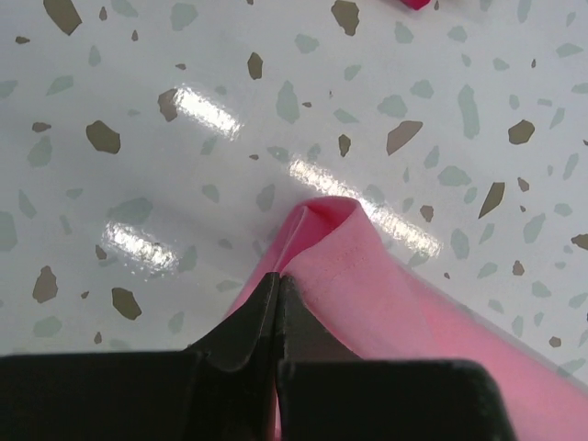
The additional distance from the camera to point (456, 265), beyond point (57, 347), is 31 millimetres.
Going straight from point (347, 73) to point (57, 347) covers 225 millimetres.
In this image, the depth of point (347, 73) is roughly 202 millimetres.
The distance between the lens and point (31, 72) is 179 millimetres.
